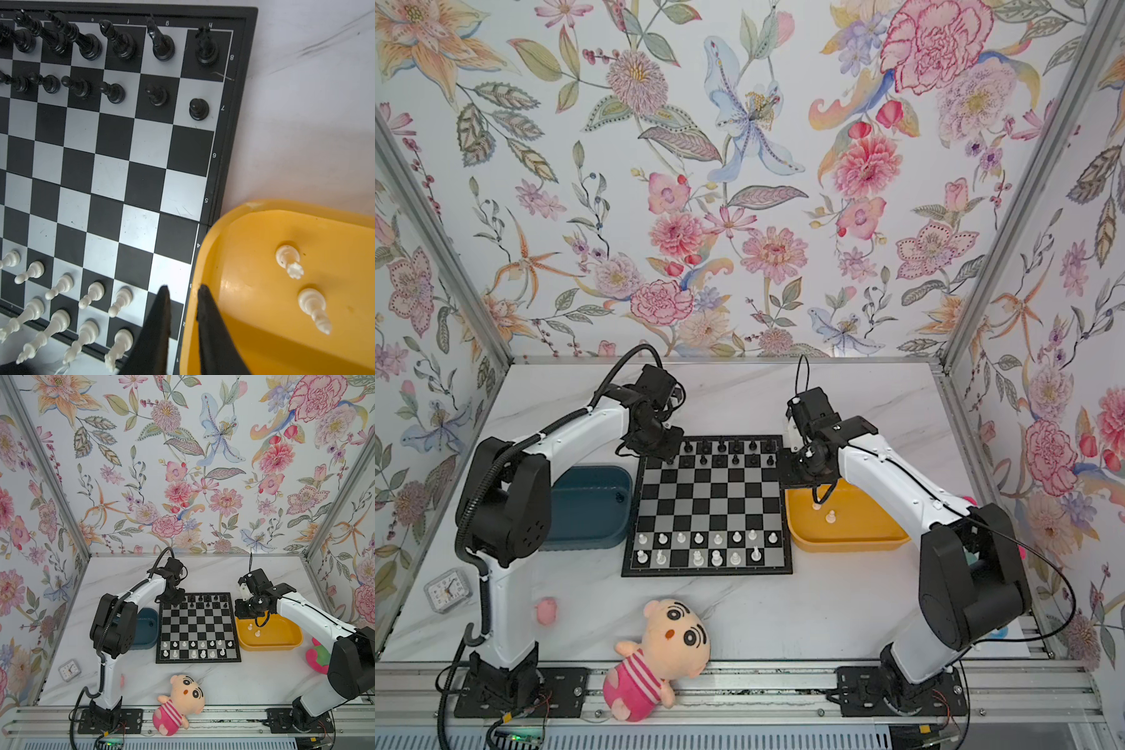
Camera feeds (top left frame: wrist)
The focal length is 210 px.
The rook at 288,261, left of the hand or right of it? Right
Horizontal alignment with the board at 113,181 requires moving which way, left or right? Left
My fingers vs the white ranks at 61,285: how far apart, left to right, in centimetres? 11.7 cm left
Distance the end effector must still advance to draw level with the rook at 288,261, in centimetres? 5.5 cm
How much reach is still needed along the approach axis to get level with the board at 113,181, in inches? 4.4 in
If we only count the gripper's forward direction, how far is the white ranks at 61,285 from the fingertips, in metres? 0.081 m
